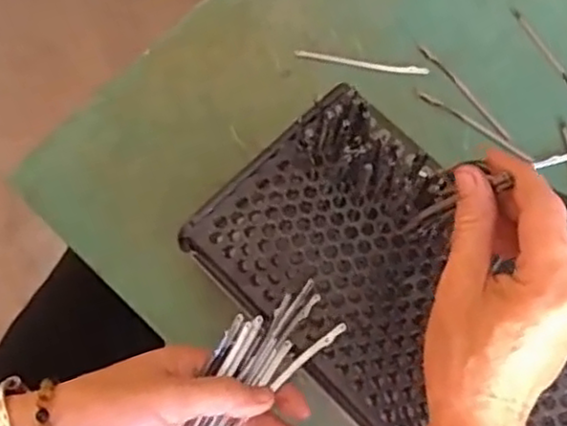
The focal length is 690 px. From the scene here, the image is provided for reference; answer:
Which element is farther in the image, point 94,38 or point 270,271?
point 94,38

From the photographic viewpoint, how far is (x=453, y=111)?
1.744 feet

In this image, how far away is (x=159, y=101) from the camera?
533mm

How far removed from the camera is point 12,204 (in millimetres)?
1149

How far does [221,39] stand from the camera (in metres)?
0.552

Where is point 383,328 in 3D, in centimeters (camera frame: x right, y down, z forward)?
(5.9, 6.8, 40.6)

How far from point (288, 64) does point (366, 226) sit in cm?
18.6

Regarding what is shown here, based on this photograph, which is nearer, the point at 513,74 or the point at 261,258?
the point at 261,258

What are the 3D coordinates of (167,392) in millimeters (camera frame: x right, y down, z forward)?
(-58, 90, 345)

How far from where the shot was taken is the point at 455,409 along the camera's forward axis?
0.306 m

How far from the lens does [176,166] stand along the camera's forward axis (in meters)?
0.517

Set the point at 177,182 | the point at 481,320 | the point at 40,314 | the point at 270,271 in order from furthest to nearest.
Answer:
the point at 40,314, the point at 177,182, the point at 270,271, the point at 481,320

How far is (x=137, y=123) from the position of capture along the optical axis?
52.5 cm

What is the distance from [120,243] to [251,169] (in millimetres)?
131

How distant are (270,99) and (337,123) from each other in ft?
0.475

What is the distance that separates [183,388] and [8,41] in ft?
3.573

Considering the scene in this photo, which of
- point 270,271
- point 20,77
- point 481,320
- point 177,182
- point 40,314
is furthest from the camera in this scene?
point 20,77

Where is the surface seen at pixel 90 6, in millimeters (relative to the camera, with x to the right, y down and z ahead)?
(-367, -392, 1310)

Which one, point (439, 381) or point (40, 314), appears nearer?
point (439, 381)

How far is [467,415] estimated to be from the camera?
30.3 centimetres

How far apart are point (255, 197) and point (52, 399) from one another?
163mm

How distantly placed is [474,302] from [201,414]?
0.485 feet

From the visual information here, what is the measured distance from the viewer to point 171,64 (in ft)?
1.790
